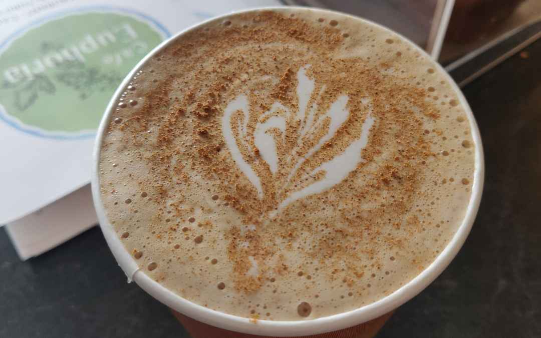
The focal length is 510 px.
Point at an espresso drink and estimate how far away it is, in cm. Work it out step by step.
Position in the image: (285, 165)
Endpoints: (99, 174), (472, 154)
Size in pixels = √((472 - 99)² + (174 - 154)²) = 374 px
Physical size ≈ 8.2 cm
Depth = focal length × physical size / size in pixels = 510 × 8.2 / 374 = 11.2 cm
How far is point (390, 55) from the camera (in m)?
0.126
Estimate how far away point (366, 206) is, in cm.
10.7
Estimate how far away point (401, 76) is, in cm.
12.3
